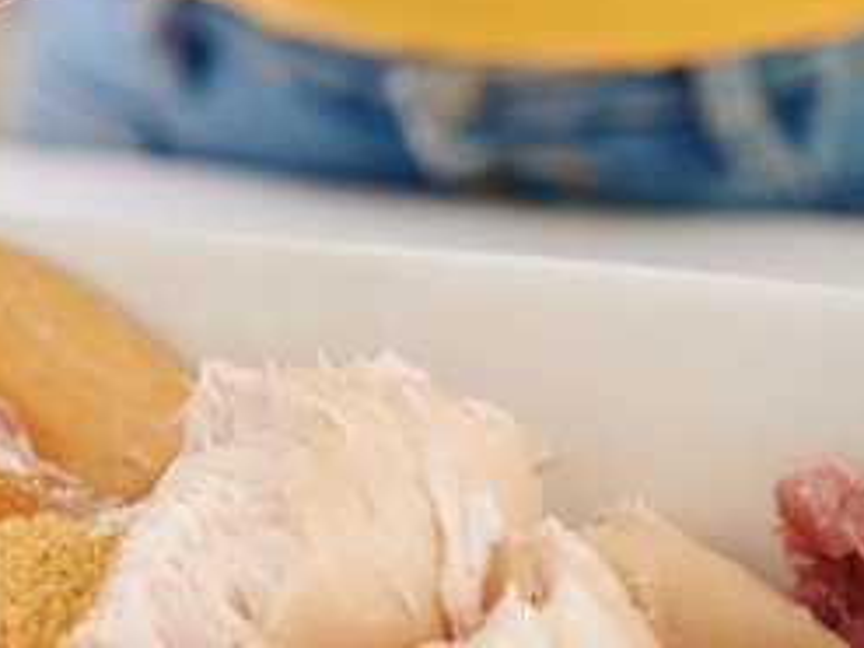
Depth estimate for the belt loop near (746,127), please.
107.2 cm

